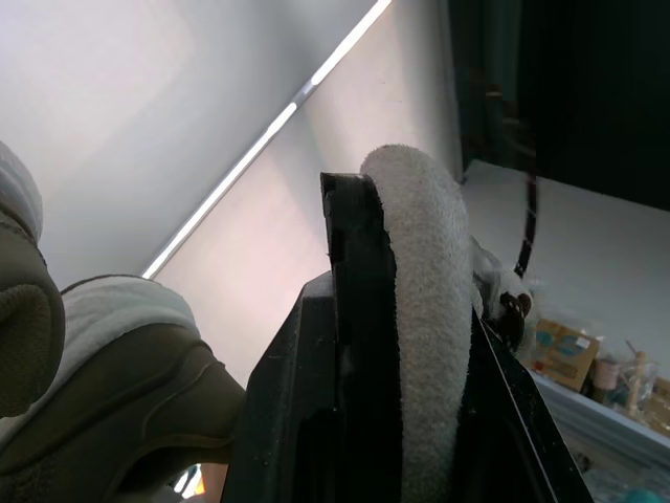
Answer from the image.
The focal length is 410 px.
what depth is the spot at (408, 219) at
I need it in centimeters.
6.6
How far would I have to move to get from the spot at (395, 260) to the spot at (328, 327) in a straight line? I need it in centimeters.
1.6
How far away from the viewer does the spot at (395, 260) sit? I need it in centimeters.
6.6
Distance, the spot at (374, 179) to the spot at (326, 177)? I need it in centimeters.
1.3
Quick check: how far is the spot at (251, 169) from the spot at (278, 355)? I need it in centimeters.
121.4
